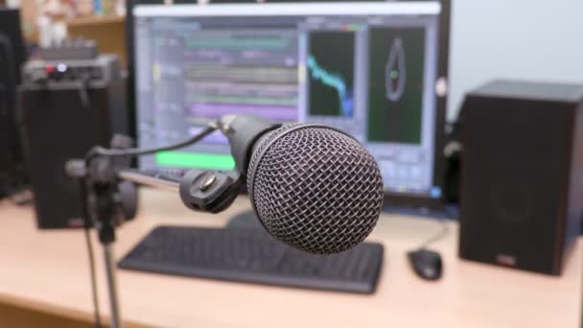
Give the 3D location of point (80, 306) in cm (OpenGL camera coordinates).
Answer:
(-30, -20, -91)

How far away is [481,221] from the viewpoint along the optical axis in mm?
1013

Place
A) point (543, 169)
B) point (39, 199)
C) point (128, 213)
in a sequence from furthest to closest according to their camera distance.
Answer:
point (39, 199) → point (543, 169) → point (128, 213)

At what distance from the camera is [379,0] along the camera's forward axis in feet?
3.50

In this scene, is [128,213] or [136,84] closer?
[128,213]

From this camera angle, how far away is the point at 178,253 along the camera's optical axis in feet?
3.39

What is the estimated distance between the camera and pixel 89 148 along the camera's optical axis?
1.16 m

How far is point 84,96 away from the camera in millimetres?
1132

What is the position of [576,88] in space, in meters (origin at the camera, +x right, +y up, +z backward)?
(0.45, 0.12, -1.01)

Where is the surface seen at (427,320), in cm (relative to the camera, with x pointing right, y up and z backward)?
(18, -21, -84)

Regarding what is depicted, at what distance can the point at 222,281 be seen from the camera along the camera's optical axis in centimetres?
96

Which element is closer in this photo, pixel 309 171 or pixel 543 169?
pixel 309 171

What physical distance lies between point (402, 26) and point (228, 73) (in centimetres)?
33

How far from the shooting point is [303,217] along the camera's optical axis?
17.3 inches

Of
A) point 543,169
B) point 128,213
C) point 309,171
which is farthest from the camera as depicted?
point 543,169

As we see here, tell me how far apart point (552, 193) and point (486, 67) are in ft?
1.53

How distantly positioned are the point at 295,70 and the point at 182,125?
10.0 inches

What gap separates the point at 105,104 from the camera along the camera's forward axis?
115 centimetres

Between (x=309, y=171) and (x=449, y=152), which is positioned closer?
(x=309, y=171)

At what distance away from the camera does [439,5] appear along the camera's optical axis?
104 centimetres

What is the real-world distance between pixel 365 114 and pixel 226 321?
451 millimetres

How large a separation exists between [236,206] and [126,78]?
1.11 ft

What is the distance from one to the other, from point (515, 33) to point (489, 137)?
0.42 m
